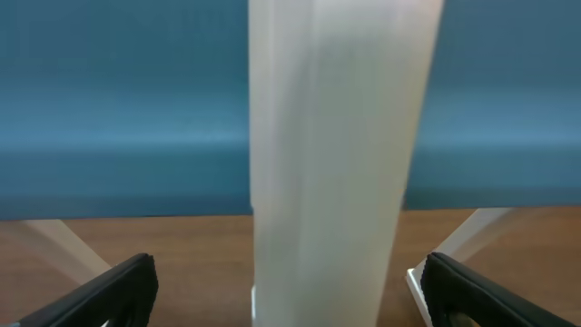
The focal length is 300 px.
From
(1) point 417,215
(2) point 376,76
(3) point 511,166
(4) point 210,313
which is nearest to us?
(2) point 376,76

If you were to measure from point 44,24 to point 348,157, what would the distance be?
7.5 cm

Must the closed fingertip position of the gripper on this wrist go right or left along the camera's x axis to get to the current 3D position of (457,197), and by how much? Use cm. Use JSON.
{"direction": "right", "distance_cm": 5.0}

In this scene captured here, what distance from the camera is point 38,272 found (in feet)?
0.969

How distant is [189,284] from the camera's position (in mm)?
291

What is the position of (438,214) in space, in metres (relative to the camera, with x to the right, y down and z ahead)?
(0.191, 0.062, 0.379)

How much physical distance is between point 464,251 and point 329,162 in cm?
19.2

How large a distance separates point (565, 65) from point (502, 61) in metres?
0.017

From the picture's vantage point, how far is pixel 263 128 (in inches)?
2.81

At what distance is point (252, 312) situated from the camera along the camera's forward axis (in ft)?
0.884

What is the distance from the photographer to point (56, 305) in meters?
0.064

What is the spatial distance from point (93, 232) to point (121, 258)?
0.057 m

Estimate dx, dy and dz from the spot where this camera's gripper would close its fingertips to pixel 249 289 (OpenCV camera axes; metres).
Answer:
(-0.039, 0.090, 0.190)

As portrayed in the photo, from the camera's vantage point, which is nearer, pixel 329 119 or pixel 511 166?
pixel 329 119

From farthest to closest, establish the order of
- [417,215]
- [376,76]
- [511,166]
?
[417,215], [511,166], [376,76]

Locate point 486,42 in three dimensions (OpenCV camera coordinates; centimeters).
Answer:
(4.8, -3.0, 7.2)

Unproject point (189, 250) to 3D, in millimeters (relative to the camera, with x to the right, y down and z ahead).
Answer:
(-109, 92, 324)

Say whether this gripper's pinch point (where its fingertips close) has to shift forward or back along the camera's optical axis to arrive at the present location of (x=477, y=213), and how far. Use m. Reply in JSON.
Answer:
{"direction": "forward", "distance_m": 0.085}

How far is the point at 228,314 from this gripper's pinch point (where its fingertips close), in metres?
0.206

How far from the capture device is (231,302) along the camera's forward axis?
278mm

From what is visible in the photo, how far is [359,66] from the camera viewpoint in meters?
0.061

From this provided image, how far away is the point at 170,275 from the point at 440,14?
314 mm

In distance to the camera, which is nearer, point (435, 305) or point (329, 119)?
point (329, 119)

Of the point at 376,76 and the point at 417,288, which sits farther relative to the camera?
the point at 417,288

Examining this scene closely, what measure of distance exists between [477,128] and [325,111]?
0.046 meters

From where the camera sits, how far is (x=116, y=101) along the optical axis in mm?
74

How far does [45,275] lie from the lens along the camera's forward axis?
0.293 m
